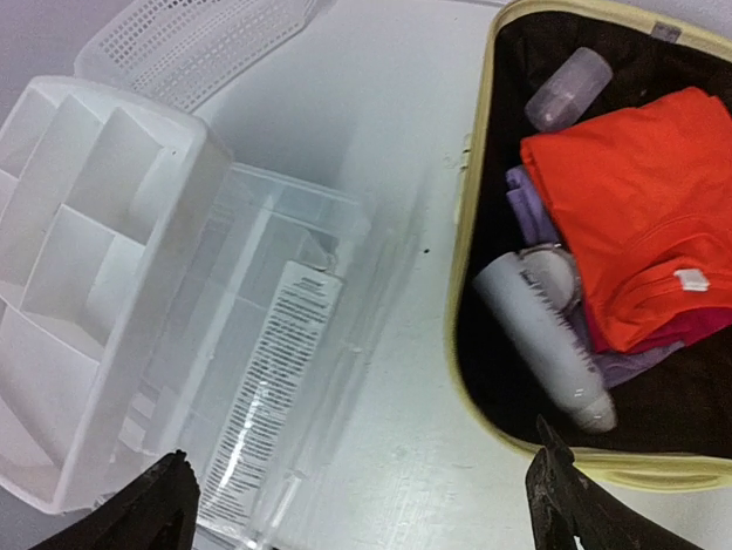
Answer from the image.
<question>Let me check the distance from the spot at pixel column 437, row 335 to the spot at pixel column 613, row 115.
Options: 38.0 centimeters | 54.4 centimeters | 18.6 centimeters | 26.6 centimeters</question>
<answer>26.6 centimeters</answer>
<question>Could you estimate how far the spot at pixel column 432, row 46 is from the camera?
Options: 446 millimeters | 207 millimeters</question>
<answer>446 millimeters</answer>
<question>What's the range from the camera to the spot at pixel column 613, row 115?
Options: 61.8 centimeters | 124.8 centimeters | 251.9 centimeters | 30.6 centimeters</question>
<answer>30.6 centimeters</answer>
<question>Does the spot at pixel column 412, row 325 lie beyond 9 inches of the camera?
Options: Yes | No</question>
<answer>Yes</answer>
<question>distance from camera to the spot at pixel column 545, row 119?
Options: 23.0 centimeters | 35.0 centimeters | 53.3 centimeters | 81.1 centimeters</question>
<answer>35.0 centimeters</answer>
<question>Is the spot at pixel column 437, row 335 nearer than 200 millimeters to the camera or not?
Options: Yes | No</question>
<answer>No</answer>
